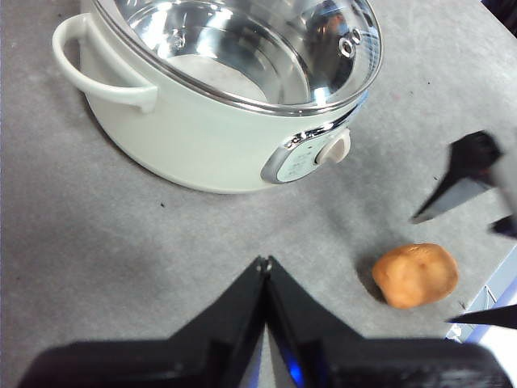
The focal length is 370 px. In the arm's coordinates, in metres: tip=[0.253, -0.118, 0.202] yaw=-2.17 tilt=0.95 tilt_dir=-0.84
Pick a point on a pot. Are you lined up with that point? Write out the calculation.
Pot: pixel (230, 96)
Where the gripper would land if lowered straight down: (186, 362)
Offset right in the picture ≈ -0.007 m (measured parallel to the ground, though from here the point appears right of the landing spot)
Offset up in the picture ≈ 0.137 m
Picture right, in the arm's axes = (cos(yaw), sin(yaw)) = (cos(-2.17), sin(-2.17)) = (-0.564, -0.826)
Picture up, in the arm's axes = (-sin(yaw), cos(yaw)) = (0.826, -0.564)
Move = offset right × picture right + offset up × picture up = -0.007 × (-0.564, -0.826) + 0.137 × (0.826, -0.564) = (0.117, -0.071) m
Target = tip + move = (0.253, -0.118) + (0.117, -0.071) = (0.370, -0.189) m
Length of the move = √(0.117² + (-0.071)²) = 0.137 m
Lined up (within 0.02 m)? 0.137 ≥ 0.02, so no
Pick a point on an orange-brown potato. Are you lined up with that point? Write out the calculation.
Orange-brown potato: pixel (415, 275)
Where the gripper would land if lowered straight down: (186, 362)
Offset right in the picture ≈ 0.199 m
Offset up in the picture ≈ 0.075 m
Picture right, in the arm's axes = (cos(yaw), sin(yaw)) = (cos(-2.17), sin(-2.17)) = (-0.564, -0.826)
Picture up, in the arm's axes = (-sin(yaw), cos(yaw)) = (0.826, -0.564)
Move = offset right × picture right + offset up × picture up = 0.199 × (-0.564, -0.826) + 0.075 × (0.826, -0.564) = (-0.050, -0.207) m
Target = tip + move = (0.253, -0.118) + (-0.050, -0.207) = (0.203, -0.325) m
Length of the move = √((-0.050)² + (-0.207)²) = 0.213 m
Lined up (within 0.02 m)? 0.213 ≥ 0.02, so no
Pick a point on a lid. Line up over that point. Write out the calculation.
Lid: pixel (275, 56)
Where the gripper would land if lowered straight down: (186, 362)
Offset right in the picture ≈ 0.061 m
Offset up in the picture ≈ 0.314 m
Picture right, in the arm's axes = (cos(yaw), sin(yaw)) = (cos(-2.17), sin(-2.17)) = (-0.564, -0.826)
Picture up, in the arm's axes = (-sin(yaw), cos(yaw)) = (0.826, -0.564)
Move = offset right × picture right + offset up × picture up = 0.061 × (-0.564, -0.826) + 0.314 × (0.826, -0.564) = (0.225, -0.227) m
Target = tip + move = (0.253, -0.118) + (0.225, -0.227) = (0.478, -0.345) m
Length of the move = √(0.225² + (-0.227)²) = 0.320 m
Lined up to begin with (within 0.02 m)? 0.320 ≥ 0.02, so no
